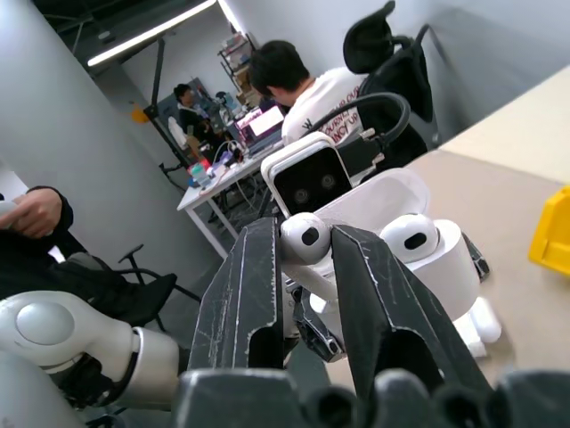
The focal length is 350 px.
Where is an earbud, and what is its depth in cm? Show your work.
Pixel: (411, 236)
Edges: (399, 218), (425, 257)
Span in pixels = √((425 − 399)² + (257 − 218)²) = 47 px
Real span ≈ 1.7 cm
Depth = focal length × real span / span in pixels = 350 × 1.7 / 47 = 12.7 cm
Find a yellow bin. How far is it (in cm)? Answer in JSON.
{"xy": [549, 251], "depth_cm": 32.8}
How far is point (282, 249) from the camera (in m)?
0.10
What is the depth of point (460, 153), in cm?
67.0
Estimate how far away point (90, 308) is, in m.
0.29
